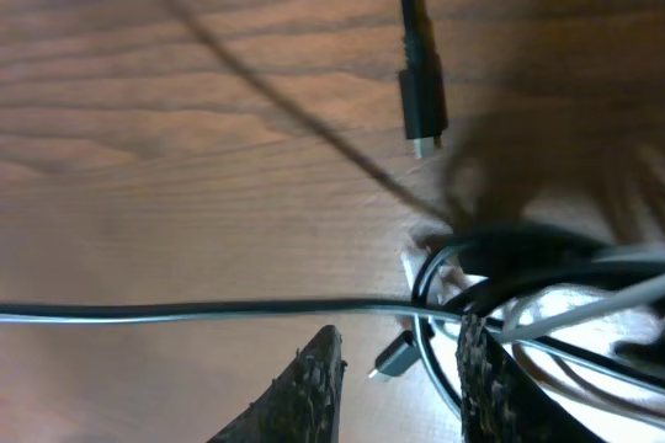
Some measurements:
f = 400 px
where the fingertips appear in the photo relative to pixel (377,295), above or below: Below.
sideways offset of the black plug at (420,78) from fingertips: 0.9 centimeters right.
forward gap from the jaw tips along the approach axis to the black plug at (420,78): 5.9 centimeters.
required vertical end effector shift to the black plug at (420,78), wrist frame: 6.0 centimeters up.
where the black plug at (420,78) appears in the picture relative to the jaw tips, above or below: Above.
